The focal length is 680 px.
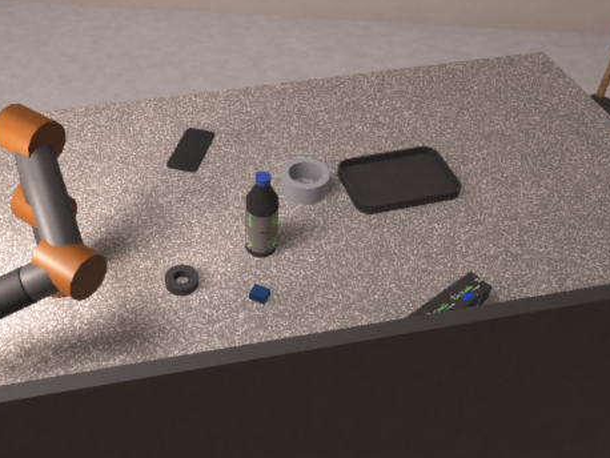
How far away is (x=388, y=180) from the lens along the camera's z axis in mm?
1587

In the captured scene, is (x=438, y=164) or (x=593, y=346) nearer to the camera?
(x=593, y=346)

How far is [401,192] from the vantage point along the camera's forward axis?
1.56 m

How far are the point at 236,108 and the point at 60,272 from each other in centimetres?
87.6

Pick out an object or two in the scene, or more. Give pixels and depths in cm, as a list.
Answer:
- phone (191, 149): 161.6 cm
- tray (398, 180): 158.9 cm

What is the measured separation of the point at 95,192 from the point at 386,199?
2.160 feet

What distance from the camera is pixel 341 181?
5.160 ft

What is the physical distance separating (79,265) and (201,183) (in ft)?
1.92

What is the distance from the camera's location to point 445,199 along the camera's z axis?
1.55 m

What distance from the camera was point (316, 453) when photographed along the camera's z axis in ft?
2.99

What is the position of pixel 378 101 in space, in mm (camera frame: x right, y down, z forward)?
(194, -337, 1817)

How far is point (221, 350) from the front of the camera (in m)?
0.73

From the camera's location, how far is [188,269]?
4.367 feet

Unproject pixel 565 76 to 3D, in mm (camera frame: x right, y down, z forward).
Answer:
(711, -422, 1950)

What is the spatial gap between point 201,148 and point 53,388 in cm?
101.1

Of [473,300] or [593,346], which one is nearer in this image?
[593,346]

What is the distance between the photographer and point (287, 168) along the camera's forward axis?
5.006 ft

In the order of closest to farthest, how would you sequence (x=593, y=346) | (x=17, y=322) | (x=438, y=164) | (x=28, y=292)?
1. (x=593, y=346)
2. (x=28, y=292)
3. (x=17, y=322)
4. (x=438, y=164)
